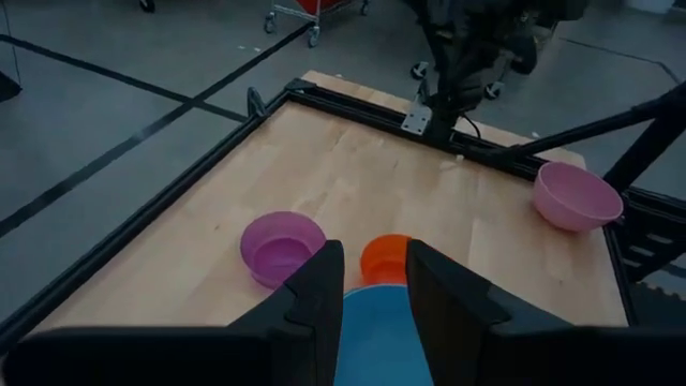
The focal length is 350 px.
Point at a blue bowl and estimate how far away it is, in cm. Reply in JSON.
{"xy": [382, 359], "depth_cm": 39.3}
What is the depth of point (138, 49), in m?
2.411
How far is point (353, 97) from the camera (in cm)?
86.3
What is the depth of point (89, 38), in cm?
243.5
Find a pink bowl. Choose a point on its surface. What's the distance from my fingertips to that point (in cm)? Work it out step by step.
Where the fingertips would meet: pixel (377, 257), depth ≈ 11.0 cm
Pink bowl: pixel (282, 239), depth ≈ 52.7 cm
Forward = object depth - fingertip depth = 52.7 - 11.0 = 41.7 cm
Right of the fingertips ≈ -10.6 cm
Down from the fingertips ≈ 4.6 cm
Total distance = √(forward² + right² + down²) = √(41.7² + (-10.6)² + 4.6²) = 43.3 cm
